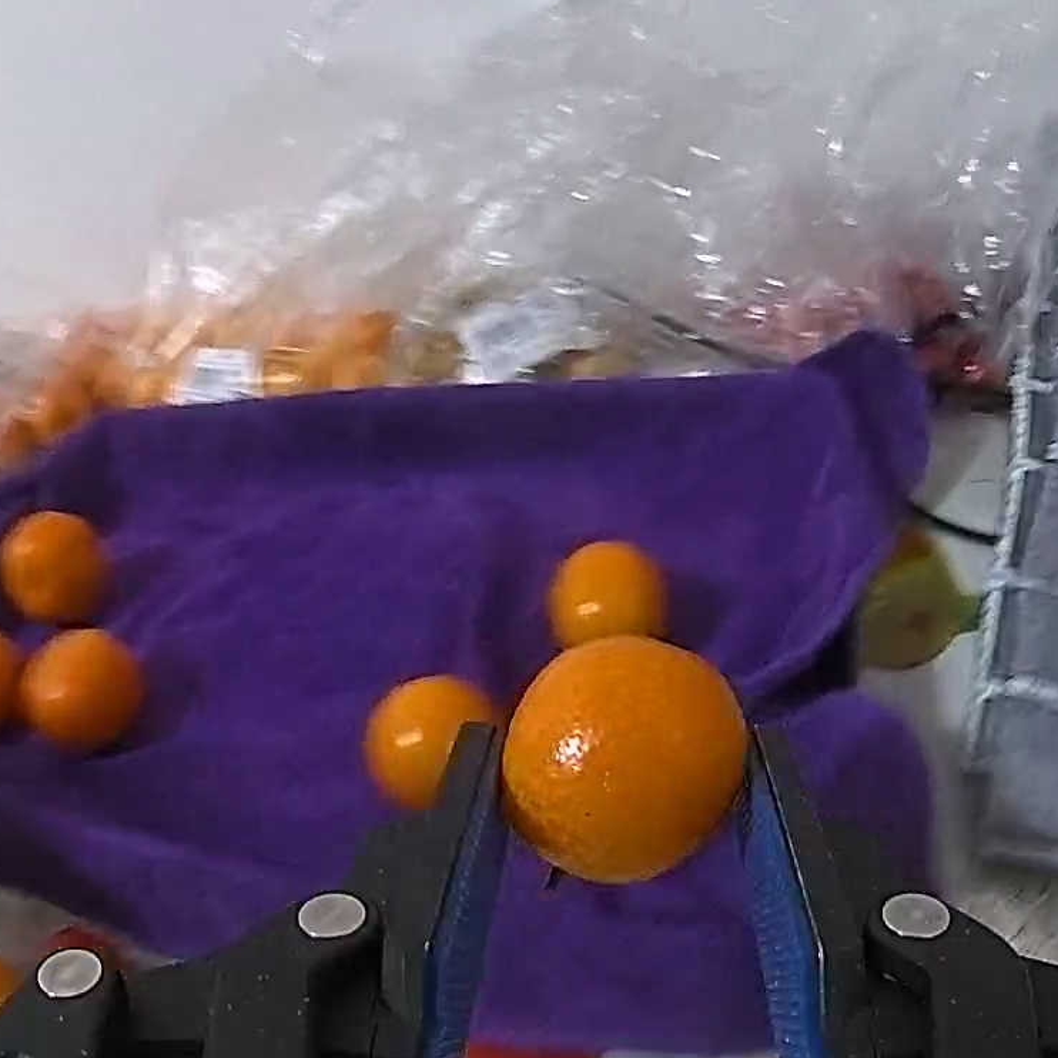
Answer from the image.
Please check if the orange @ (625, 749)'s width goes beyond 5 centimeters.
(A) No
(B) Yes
A

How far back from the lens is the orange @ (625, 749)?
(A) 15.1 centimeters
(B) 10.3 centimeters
B

